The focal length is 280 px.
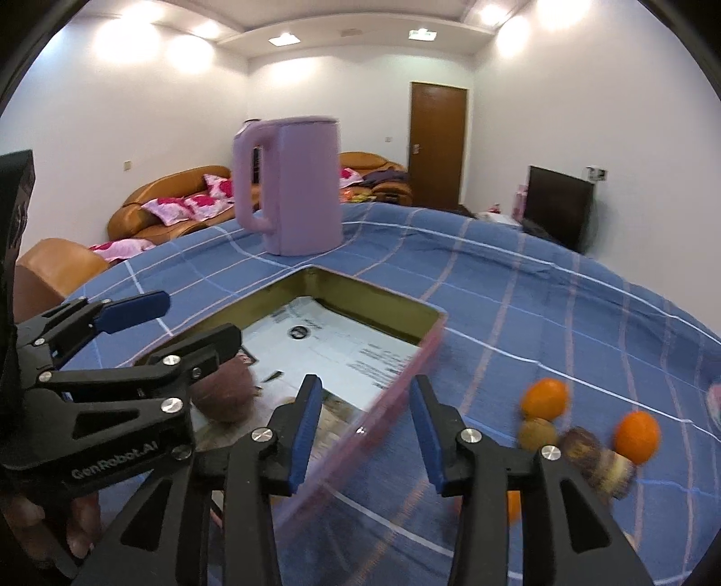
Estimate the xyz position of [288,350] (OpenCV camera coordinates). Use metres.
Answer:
(-0.065, 0.035, 0.230)

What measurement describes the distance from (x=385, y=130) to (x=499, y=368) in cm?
429.2

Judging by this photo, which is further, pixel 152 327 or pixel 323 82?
pixel 323 82

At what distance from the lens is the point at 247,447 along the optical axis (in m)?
0.068

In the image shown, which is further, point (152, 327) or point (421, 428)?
point (152, 327)

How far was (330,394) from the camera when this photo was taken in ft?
0.636

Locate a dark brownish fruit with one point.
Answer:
(594, 458)

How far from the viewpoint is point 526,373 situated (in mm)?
209

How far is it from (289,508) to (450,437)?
0.074m

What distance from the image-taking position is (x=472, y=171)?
3521mm

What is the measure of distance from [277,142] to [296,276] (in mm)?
214

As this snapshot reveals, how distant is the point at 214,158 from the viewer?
117.48 inches

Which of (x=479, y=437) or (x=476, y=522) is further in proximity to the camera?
(x=479, y=437)

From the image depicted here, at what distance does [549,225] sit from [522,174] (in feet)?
3.123

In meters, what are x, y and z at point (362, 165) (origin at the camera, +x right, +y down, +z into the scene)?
(-0.008, -2.010, 3.477)

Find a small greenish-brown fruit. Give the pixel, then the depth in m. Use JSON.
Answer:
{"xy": [539, 434], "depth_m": 0.140}

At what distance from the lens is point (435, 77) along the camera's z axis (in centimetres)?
294.9

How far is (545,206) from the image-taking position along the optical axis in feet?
4.826

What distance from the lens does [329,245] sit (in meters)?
0.430
